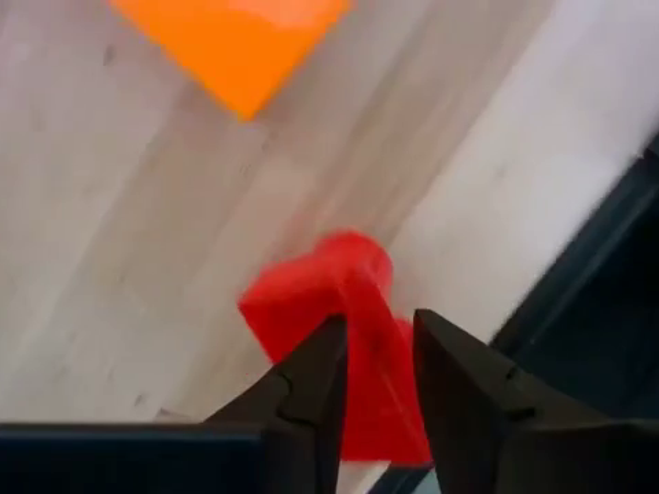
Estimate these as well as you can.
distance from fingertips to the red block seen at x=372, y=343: 0.004 m
